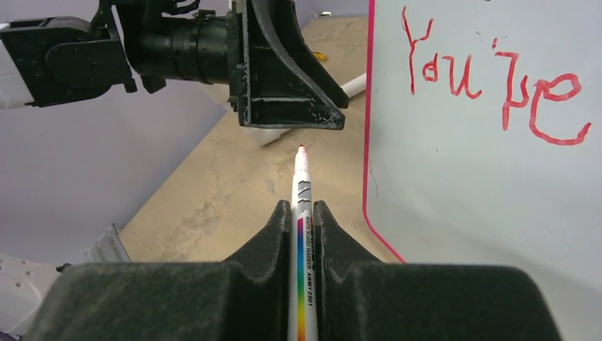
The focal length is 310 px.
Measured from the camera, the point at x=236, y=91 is 249 millimetres away.
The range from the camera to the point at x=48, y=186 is 578 millimetres.
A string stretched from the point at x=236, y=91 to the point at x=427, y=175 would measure 168 millimetres.
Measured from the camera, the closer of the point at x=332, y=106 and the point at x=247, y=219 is the point at x=332, y=106.
